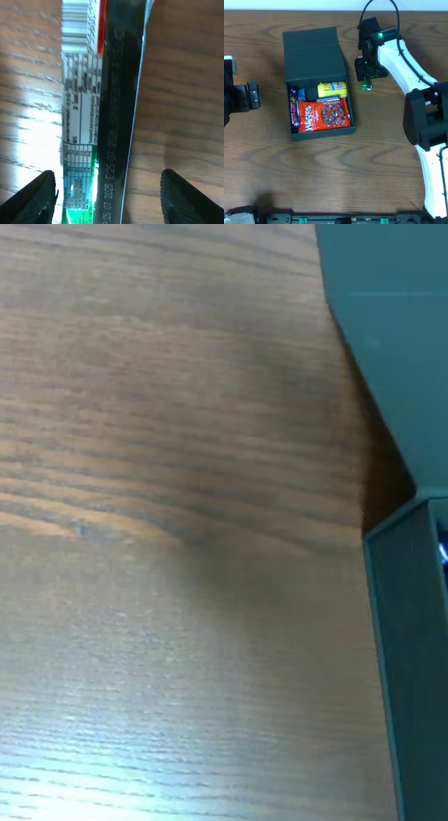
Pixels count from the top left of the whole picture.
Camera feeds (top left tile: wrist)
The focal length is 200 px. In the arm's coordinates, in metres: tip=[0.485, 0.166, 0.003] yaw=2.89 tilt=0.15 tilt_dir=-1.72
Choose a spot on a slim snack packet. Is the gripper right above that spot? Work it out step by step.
Slim snack packet: pixel (85, 106)
Going straight down, the gripper lands at: (104, 185)
Gap right in the image: about -0.008 m
Gap up in the image: about 0.041 m
Image right, in the arm's axes = (cos(yaw), sin(yaw)) = (cos(2.89), sin(2.89)) = (-0.969, 0.249)
Image up, in the arm's axes = (-sin(yaw), cos(yaw)) = (-0.249, -0.969)
Move = gap right * image right + gap up * image up = -0.008 * (-0.969, 0.249) + 0.041 * (-0.249, -0.969) = (-0.002, -0.042) m
Goal = tip + move = (0.485, 0.166) + (-0.002, -0.042) = (0.483, 0.124) m
Length of the move = sqrt((-0.002)^2 + (-0.042)^2) = 0.042 m
Lined up (within 0.02 m)? 0.042 >= 0.02, so no
